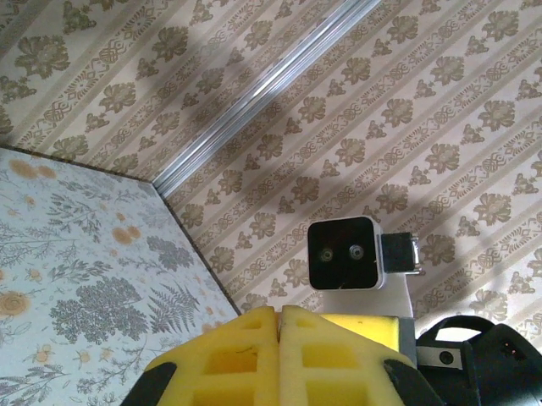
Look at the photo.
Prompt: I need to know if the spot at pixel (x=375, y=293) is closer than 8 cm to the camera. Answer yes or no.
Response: No.

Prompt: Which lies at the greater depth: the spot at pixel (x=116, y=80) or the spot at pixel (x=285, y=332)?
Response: The spot at pixel (x=116, y=80).

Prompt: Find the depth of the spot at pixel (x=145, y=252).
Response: ~61.9 cm.

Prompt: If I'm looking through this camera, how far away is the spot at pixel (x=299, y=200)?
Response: ~78.4 cm.

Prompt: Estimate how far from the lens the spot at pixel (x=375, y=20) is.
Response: ~77.4 cm.

